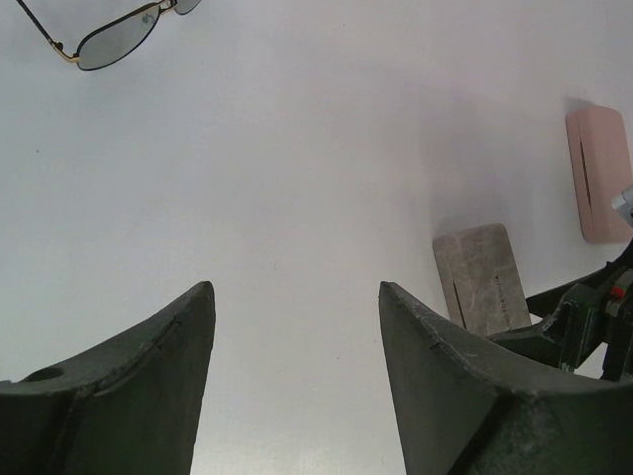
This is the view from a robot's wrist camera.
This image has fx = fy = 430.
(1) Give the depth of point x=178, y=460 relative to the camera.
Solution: Approximately 100 mm.
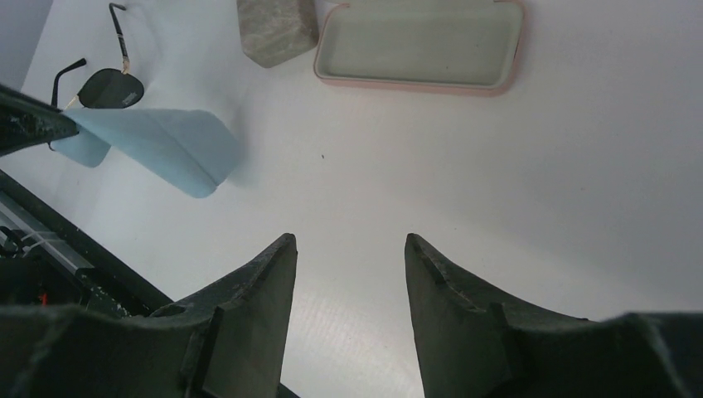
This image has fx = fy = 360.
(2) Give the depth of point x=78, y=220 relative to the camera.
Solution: Approximately 443 mm.
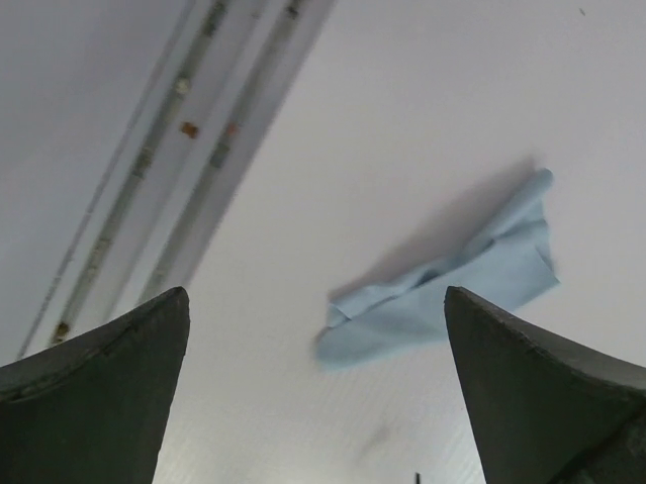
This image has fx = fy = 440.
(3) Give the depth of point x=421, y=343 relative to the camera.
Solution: Approximately 233 mm.
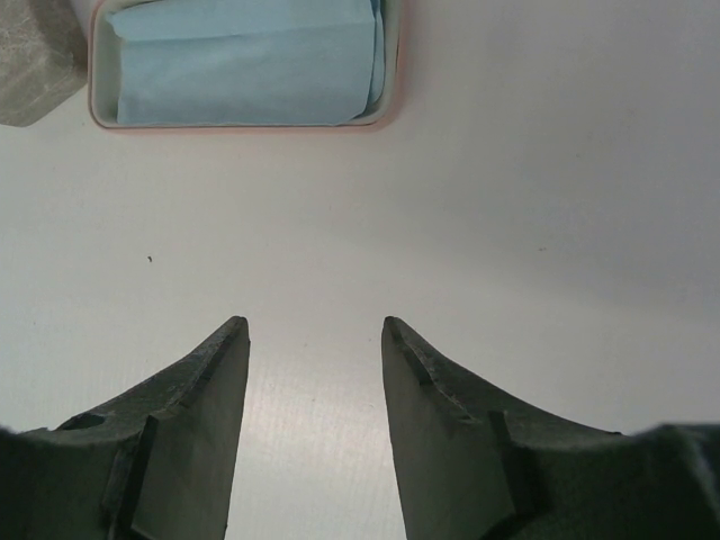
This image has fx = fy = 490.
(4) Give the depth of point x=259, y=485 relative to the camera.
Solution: Approximately 247 mm.
